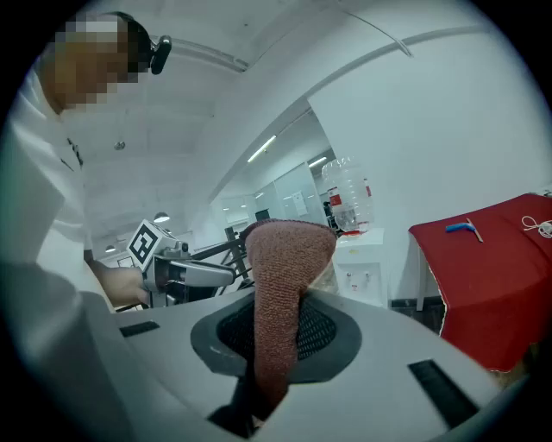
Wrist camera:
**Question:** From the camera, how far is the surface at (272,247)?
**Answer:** 3.3 in

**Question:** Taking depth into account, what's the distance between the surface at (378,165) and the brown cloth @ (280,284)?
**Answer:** 44.6 in

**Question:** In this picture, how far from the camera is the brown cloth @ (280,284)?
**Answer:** 2.8 in

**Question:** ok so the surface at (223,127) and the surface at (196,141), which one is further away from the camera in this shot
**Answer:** the surface at (196,141)

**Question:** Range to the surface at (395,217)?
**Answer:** 31.4 in

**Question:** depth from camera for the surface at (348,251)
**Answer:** 24.2 in

